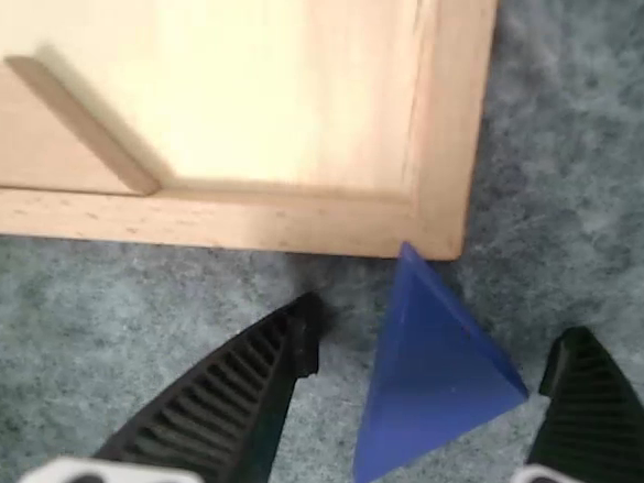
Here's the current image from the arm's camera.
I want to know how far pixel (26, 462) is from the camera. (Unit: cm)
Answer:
14.6
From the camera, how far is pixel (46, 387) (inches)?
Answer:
5.3
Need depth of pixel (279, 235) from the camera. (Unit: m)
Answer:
0.107
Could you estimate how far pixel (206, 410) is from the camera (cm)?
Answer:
9.1
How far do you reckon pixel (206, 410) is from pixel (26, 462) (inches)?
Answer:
3.6
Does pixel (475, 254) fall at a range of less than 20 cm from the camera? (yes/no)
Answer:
Yes
